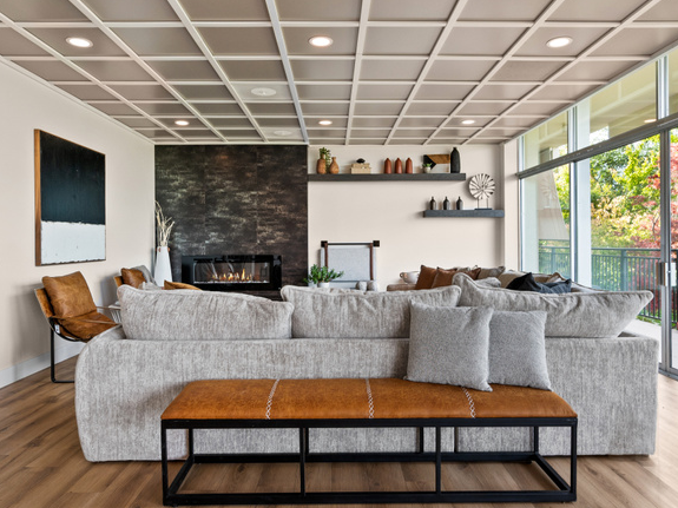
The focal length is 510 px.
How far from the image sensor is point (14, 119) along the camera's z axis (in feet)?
13.9

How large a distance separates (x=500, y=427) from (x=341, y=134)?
555cm

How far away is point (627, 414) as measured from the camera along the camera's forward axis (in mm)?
2679

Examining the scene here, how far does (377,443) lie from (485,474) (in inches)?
20.9

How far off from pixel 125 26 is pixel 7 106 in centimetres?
155

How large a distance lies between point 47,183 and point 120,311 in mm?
2775

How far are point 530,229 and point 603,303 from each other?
17.1 ft

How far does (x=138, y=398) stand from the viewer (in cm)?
262

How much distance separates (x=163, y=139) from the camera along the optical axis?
728 cm

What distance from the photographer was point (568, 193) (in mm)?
6220

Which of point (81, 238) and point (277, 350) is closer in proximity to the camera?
point (277, 350)

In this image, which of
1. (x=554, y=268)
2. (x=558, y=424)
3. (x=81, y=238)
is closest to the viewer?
(x=558, y=424)

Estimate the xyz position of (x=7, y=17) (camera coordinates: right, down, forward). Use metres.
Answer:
(-2.18, -1.56, 3.24)

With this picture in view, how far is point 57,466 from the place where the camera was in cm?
264

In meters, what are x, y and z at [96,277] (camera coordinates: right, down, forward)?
(-2.83, 0.27, 5.87)

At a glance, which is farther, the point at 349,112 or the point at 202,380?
the point at 349,112

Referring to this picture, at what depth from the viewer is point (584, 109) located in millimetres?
5631

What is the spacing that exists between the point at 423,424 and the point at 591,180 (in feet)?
15.4

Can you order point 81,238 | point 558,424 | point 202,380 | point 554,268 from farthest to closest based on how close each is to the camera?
point 554,268, point 81,238, point 202,380, point 558,424

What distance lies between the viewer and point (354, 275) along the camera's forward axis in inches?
321

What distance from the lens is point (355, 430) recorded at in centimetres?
258

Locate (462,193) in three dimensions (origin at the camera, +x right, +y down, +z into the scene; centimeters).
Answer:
(199, -98, 816)

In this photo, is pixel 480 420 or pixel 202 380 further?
pixel 202 380
